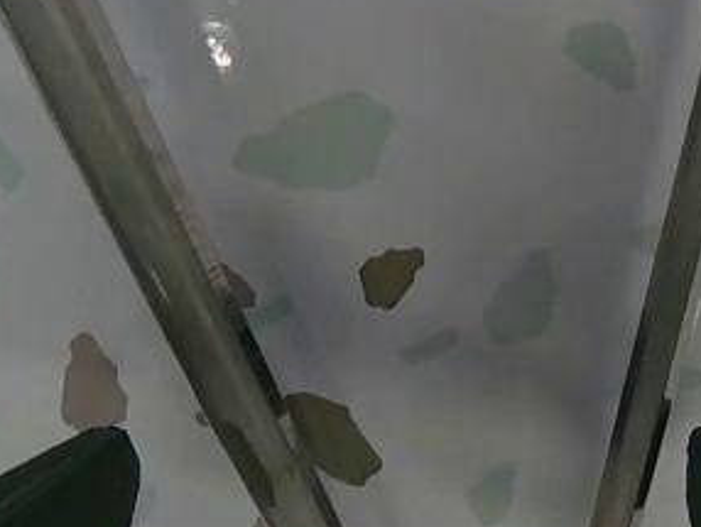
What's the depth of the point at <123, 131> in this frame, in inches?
6.0 inches
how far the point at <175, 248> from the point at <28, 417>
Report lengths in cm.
4.6 centimetres
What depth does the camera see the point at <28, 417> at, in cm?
17.6 centimetres
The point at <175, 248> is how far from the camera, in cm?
15.8 centimetres
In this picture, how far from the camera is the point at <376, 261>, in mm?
152 millimetres
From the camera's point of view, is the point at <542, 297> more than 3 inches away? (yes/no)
yes
